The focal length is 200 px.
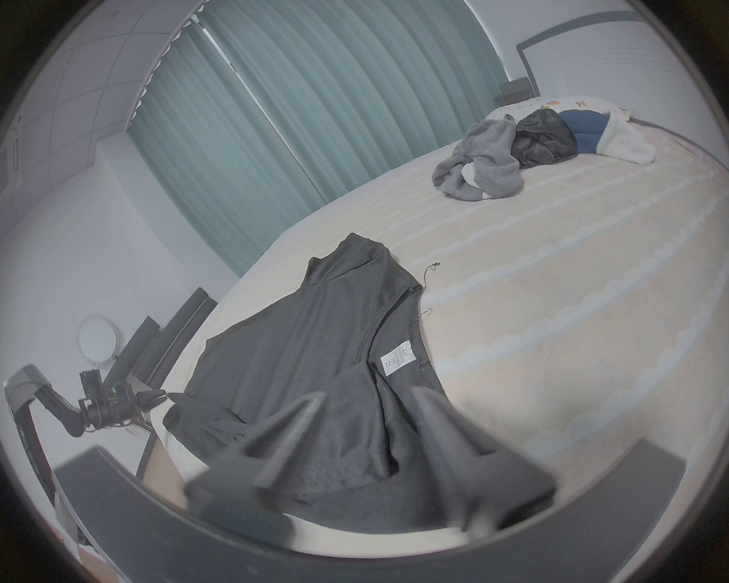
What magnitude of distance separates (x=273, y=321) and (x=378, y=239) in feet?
0.860

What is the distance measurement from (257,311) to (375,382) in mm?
427

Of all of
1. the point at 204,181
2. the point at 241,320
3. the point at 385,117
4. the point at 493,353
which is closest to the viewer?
the point at 493,353

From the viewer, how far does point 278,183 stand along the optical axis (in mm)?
1480

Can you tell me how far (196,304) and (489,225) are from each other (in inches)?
98.83

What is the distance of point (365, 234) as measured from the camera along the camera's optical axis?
439 mm

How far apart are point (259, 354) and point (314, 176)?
5.031 ft

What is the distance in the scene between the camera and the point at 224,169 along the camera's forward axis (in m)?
1.403

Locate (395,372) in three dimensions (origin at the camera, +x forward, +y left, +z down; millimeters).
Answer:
(158, -27, 69)

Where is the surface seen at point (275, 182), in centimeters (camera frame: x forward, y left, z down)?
(147.7, 76.9, -94.0)

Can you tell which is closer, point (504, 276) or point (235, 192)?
point (504, 276)

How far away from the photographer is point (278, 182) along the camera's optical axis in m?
1.476

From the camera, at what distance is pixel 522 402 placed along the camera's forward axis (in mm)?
95

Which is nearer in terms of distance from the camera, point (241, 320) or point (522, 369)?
point (522, 369)

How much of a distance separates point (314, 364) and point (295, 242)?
0.736 metres

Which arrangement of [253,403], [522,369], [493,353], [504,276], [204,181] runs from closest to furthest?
[522,369] → [493,353] → [504,276] → [253,403] → [204,181]

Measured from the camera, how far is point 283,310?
1.213 feet

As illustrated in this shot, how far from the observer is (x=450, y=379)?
135 millimetres

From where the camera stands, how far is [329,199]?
5.014 ft

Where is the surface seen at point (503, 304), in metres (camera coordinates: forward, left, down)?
(0.152, -0.124, 0.012)

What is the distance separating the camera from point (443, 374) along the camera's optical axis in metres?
0.141

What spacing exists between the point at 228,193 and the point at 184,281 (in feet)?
3.511

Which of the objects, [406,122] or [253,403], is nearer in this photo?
[253,403]
